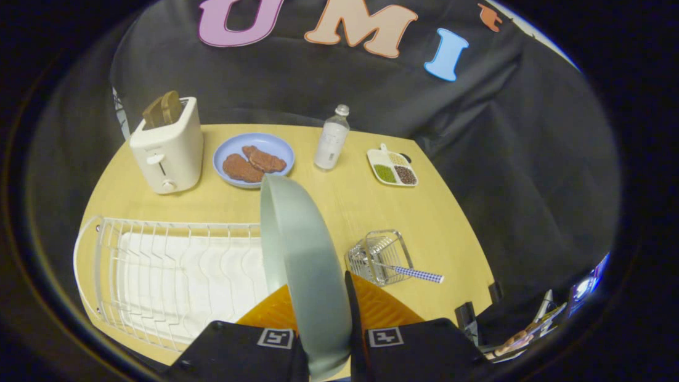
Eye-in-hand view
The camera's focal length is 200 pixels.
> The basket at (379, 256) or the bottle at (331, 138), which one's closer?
The basket is closer to the camera.
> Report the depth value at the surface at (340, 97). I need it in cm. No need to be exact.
74 cm or so.
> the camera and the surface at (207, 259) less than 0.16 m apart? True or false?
False.
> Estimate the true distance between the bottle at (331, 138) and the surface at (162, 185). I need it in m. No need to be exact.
Somewhere around 0.40 m.
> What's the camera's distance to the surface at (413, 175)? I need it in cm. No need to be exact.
The surface at (413, 175) sits about 65 cm away.
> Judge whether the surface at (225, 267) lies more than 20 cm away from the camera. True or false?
True.
